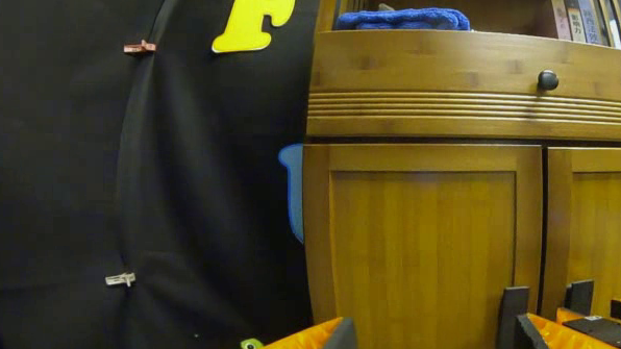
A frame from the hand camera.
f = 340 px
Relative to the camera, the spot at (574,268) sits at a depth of 300 millimeters.
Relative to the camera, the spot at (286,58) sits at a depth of 848 millimeters.
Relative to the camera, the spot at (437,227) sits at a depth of 350 millimeters.
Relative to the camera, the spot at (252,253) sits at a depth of 875 millimeters.
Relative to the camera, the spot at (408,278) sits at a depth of 361 millimeters.
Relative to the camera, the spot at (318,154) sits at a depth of 381 millimeters.
